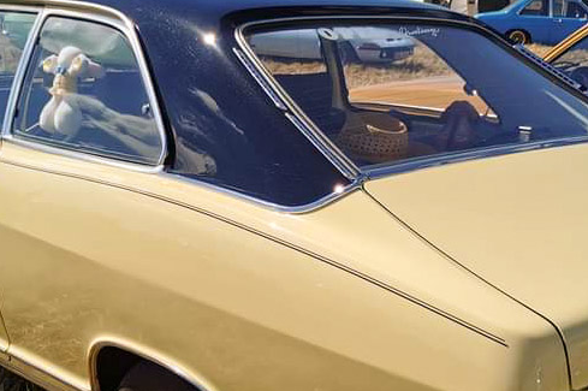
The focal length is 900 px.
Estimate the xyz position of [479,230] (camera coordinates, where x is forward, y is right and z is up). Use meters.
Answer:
(2.03, 0.42, -0.08)

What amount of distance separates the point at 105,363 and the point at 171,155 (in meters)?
0.66

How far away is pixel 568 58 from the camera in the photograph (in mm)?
5591

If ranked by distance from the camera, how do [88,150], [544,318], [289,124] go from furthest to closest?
[88,150] > [289,124] > [544,318]

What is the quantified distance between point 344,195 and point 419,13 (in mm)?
1155

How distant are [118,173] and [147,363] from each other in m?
0.53

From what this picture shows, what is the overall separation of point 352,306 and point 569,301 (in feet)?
1.44

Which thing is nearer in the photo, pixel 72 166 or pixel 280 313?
pixel 280 313

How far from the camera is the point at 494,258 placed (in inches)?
75.4

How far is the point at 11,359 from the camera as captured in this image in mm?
2907

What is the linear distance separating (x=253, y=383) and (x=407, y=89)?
1.44 meters

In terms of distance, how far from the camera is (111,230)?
7.91 feet

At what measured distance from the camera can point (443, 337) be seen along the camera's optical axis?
175 cm

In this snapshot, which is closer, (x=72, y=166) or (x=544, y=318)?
(x=544, y=318)

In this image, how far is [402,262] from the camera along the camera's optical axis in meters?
1.88

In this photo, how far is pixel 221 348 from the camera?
6.93 ft

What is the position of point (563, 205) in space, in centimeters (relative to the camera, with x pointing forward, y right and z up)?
(224, 67, -2)

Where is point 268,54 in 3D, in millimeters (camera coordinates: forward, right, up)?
(2493, -68, 383)

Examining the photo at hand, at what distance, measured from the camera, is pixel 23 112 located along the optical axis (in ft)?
9.63

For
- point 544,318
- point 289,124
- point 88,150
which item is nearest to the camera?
point 544,318

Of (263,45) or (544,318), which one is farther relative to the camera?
(263,45)

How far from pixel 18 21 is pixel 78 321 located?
1132mm

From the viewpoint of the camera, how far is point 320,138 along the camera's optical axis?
2.24 m
